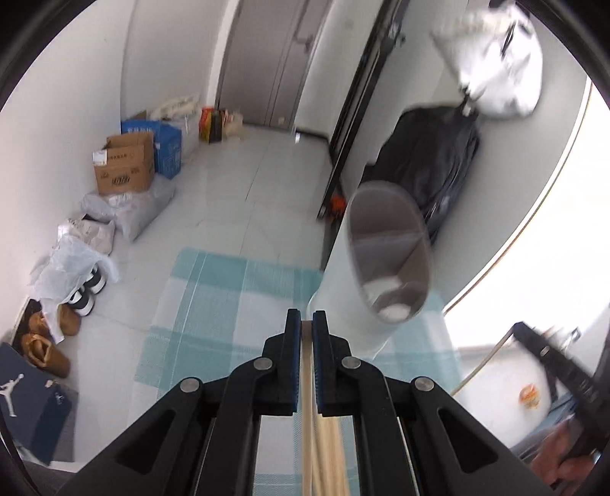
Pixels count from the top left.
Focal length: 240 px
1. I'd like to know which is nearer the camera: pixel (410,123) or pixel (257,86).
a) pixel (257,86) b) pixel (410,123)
b)
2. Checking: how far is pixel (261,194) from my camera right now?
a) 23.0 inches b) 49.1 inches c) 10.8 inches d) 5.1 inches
b)
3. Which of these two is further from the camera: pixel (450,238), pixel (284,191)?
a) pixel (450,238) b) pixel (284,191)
b)
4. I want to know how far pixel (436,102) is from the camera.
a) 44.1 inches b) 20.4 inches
b)
